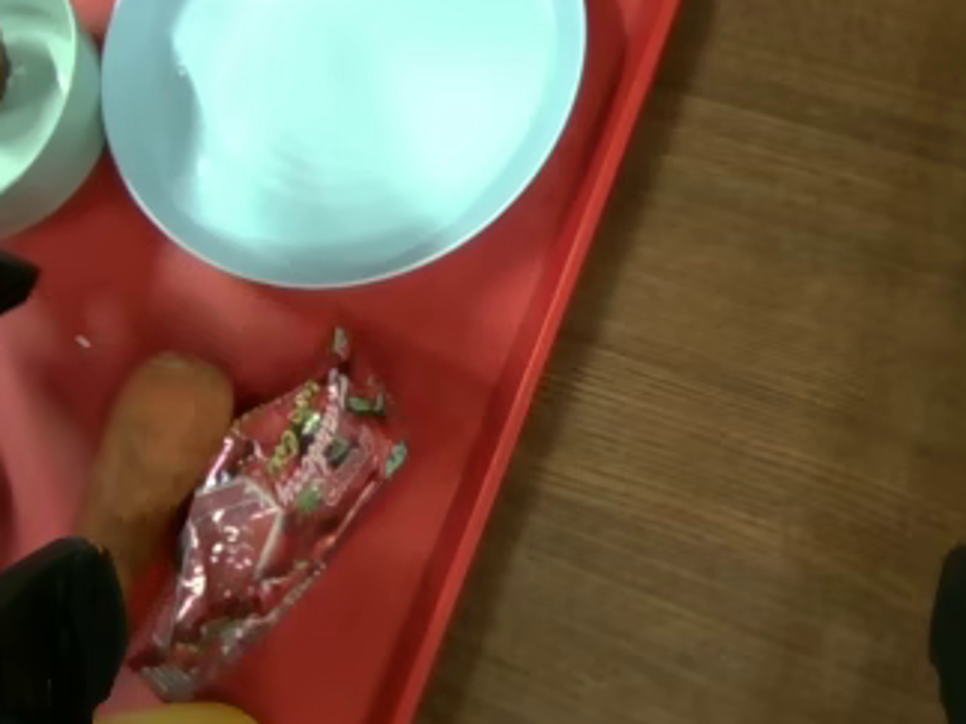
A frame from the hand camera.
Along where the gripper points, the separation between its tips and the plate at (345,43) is 0.302 meters.
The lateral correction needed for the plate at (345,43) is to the left.
